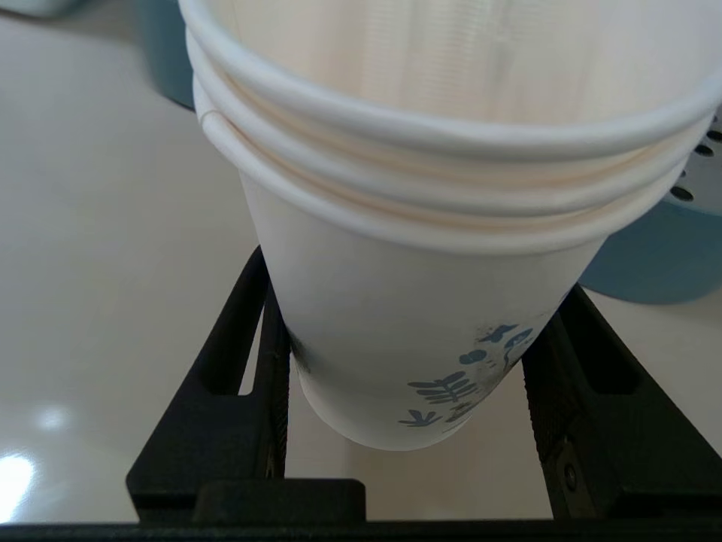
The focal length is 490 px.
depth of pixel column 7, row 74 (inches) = 10
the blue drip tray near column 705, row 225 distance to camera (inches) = 7
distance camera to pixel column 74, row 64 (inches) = 11
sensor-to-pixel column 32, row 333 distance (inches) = 7
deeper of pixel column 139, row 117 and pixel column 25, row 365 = pixel column 139, row 117
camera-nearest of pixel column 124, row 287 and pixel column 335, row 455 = pixel column 335, row 455
